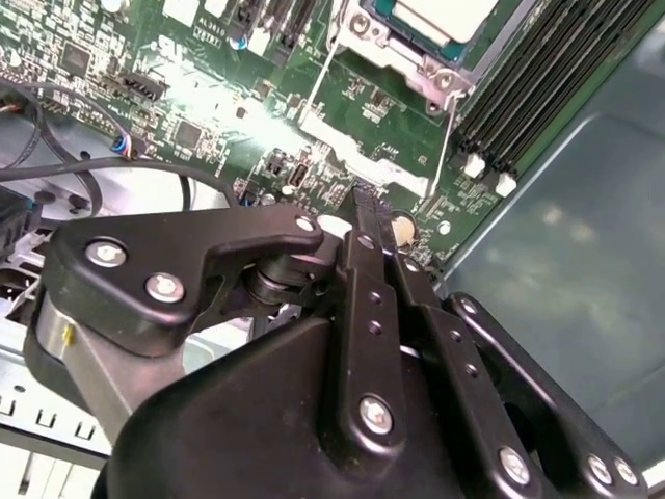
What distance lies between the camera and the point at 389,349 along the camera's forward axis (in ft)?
0.259

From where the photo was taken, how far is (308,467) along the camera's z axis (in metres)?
0.058

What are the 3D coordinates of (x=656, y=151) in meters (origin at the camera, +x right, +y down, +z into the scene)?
(0.125, -0.037, 0.157)

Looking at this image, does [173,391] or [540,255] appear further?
[540,255]

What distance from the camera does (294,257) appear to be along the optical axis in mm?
108

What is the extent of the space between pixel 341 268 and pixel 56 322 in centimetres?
6.3

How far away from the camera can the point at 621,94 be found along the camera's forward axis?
184 mm

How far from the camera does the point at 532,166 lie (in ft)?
0.701

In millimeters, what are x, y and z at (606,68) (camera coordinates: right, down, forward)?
(128, -84, 190)

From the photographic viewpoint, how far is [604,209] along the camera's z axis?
0.545 ft

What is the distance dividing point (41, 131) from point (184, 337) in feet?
0.638

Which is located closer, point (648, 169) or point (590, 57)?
point (648, 169)

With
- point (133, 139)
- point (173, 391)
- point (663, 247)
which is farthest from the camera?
point (133, 139)

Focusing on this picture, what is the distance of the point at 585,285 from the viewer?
6.23 inches

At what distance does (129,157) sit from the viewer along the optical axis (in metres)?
0.198

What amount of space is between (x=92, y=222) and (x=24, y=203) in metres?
0.136

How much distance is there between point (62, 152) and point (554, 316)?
24.2cm
